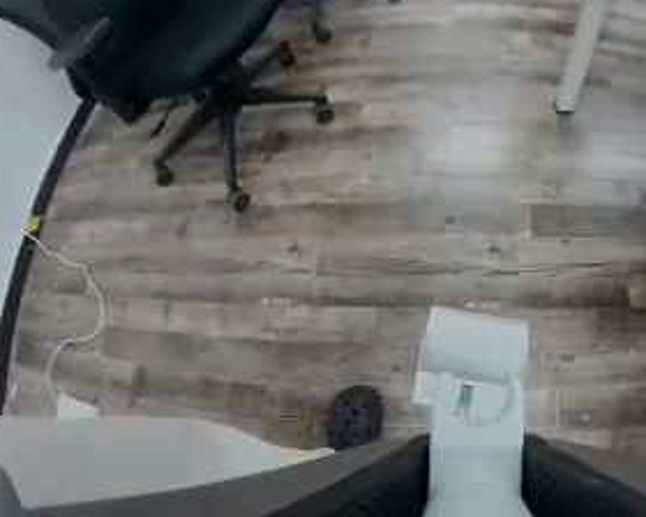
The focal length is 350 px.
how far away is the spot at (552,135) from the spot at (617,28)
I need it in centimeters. 72.4 centimeters.
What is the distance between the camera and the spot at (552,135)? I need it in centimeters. 84.4 centimeters.
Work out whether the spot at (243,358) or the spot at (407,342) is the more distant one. The spot at (243,358).
